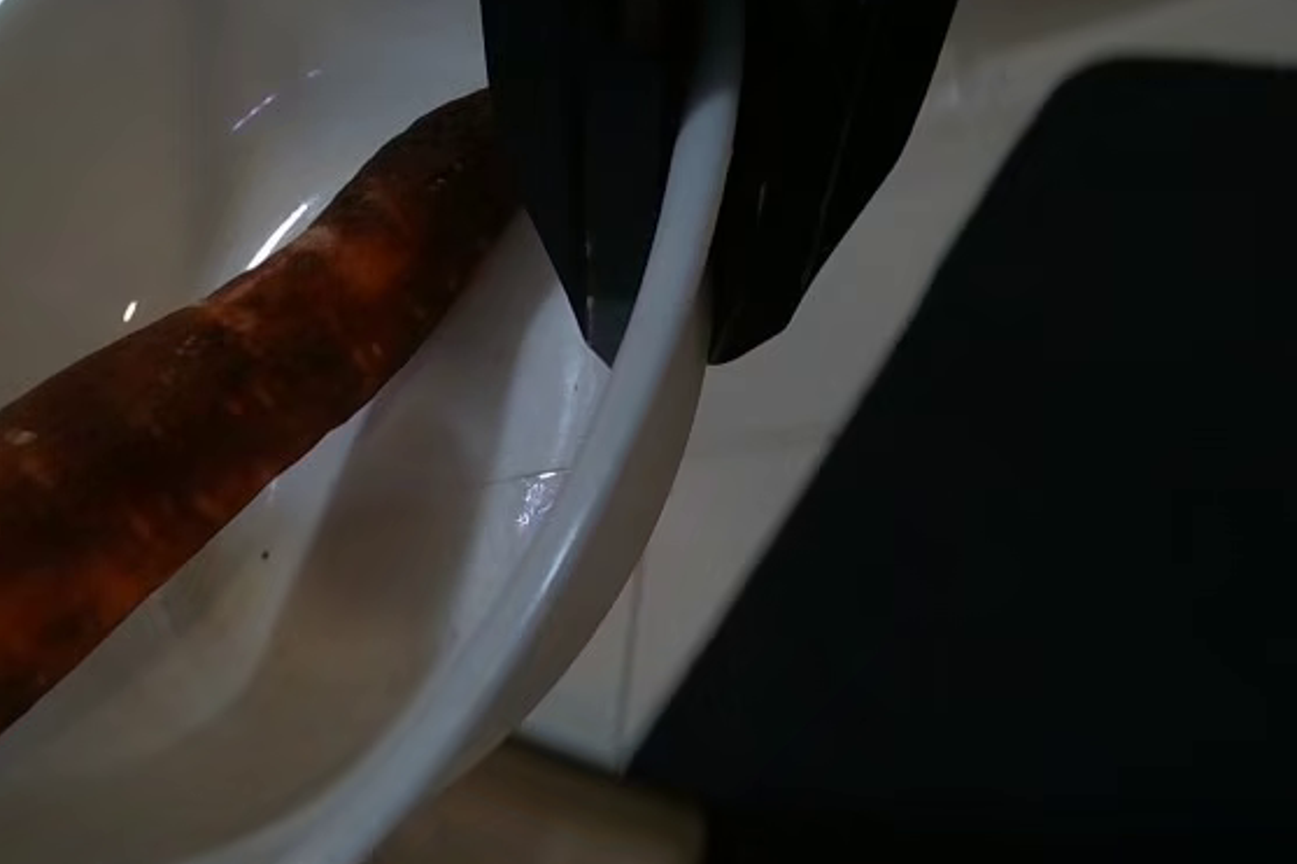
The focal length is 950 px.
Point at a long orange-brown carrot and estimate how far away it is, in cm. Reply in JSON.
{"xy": [24, 539], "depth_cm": 9.8}
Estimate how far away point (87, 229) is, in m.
0.165
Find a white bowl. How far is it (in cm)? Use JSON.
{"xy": [189, 61], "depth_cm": 15.9}
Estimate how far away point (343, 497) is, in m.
0.136
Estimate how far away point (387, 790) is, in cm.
6.7
